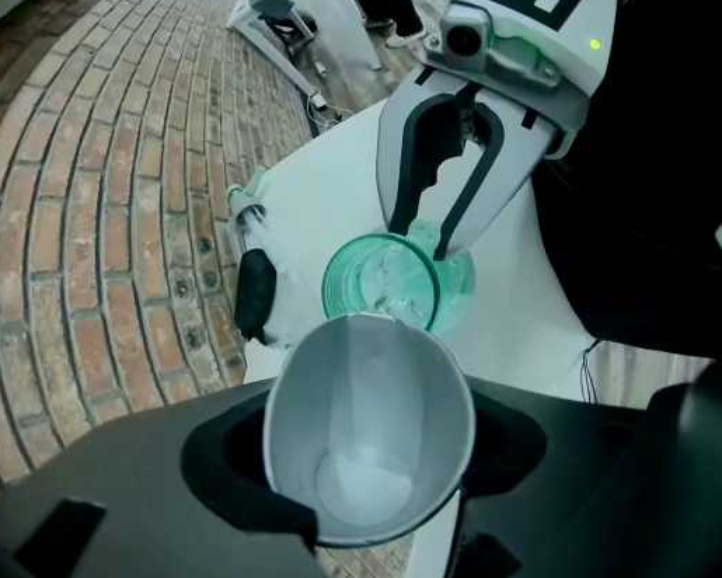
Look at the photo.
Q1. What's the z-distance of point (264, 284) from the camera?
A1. About 373 mm from the camera.

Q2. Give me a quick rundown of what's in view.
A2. A grey cup is held in the near gripper's dark jaws at the bottom of the frame. Just beyond it, another robot gripper with black-lined fingers is at a green-tinted clear glass over a white table. A brick surface fills the left side, and someone's leg and shoe show at the top.

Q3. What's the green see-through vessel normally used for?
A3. It's normally used for holding drinks or other liquids.

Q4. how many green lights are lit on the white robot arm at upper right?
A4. just one

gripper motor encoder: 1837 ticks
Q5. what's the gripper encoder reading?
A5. 1837 ticks

